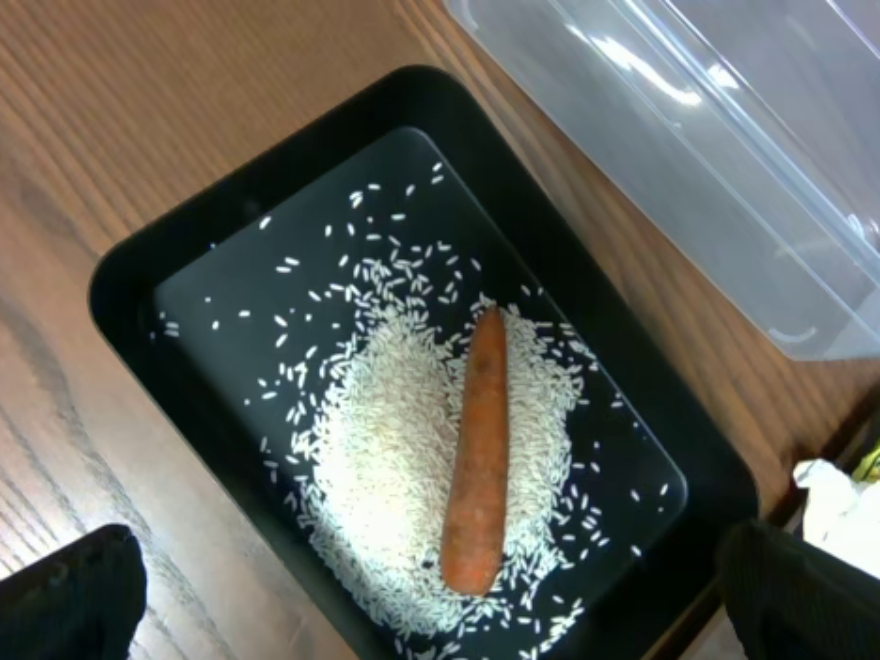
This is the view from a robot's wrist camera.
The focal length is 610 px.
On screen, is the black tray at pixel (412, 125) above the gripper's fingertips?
yes
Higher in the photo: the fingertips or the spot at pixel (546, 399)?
the spot at pixel (546, 399)
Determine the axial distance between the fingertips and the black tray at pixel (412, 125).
25.0 centimeters
